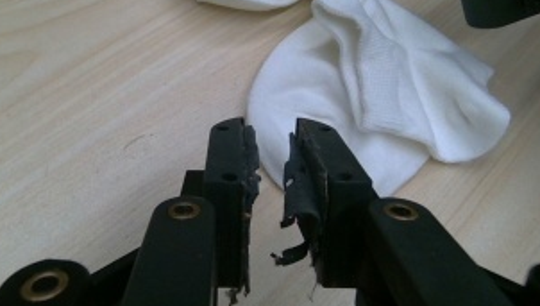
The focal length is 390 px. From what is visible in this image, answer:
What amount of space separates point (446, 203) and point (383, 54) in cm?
6.5

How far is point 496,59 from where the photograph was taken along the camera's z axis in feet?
0.676

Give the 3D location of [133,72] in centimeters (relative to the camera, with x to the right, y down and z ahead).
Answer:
(-5.8, -3.4, 15.8)

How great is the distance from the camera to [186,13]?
0.179 metres

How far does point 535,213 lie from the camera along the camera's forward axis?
6.58 inches

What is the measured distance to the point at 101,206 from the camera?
0.431ft

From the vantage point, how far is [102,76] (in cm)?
15.5

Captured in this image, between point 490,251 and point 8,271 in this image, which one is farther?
point 490,251

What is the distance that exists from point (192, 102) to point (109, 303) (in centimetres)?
10.8

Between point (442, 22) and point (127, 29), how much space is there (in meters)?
0.163

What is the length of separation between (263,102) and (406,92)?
6.5 cm

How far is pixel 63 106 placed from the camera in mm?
145

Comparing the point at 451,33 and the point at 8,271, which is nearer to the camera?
the point at 8,271

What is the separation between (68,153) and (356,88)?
11.6 cm

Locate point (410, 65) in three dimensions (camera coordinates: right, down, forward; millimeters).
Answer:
(65, -41, 183)

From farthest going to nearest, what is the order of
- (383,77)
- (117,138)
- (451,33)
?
(451,33) → (383,77) → (117,138)

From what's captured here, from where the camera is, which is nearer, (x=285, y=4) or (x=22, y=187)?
(x=22, y=187)

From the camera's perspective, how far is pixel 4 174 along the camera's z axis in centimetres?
12.9

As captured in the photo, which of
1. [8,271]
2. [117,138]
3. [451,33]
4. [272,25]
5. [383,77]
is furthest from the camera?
[451,33]

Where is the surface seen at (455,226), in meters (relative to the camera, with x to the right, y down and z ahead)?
(0.071, 0.028, 0.156)

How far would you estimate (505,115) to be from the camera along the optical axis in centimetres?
17.3

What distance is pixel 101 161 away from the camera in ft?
0.454

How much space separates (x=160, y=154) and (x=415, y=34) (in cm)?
13.2
